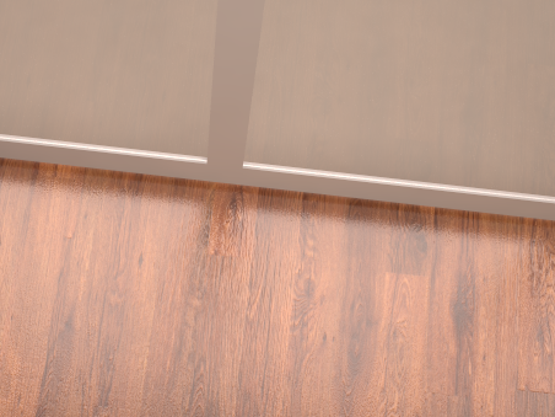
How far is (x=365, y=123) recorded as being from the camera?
2.79 m

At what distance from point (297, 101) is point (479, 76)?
431mm

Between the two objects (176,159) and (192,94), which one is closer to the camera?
(192,94)

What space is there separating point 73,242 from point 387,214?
0.89 metres

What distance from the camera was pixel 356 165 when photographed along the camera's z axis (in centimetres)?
297

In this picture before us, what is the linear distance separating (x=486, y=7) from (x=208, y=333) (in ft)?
3.66

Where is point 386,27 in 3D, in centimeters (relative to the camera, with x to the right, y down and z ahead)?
(23, -38, 244)

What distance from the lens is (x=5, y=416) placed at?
278 cm

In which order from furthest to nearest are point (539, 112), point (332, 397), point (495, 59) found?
point (332, 397)
point (539, 112)
point (495, 59)

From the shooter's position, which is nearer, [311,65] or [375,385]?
[311,65]

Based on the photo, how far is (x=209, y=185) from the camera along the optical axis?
313 cm

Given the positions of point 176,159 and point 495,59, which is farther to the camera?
point 176,159

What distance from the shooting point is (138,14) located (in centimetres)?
246

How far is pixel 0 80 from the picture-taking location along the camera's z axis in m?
2.74

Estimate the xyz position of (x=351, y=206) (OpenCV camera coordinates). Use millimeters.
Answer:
(208, -3, 3141)

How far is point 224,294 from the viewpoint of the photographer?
2.99m

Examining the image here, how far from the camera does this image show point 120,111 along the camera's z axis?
282 centimetres

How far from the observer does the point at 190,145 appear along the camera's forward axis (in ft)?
9.68

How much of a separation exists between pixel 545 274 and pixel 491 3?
1.01 m

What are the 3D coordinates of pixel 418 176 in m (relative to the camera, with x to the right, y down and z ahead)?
(0.37, -0.08, 3.00)

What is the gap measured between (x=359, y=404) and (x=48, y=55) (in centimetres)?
119

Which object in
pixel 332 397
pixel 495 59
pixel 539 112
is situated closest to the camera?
pixel 495 59

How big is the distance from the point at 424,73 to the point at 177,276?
2.89 feet
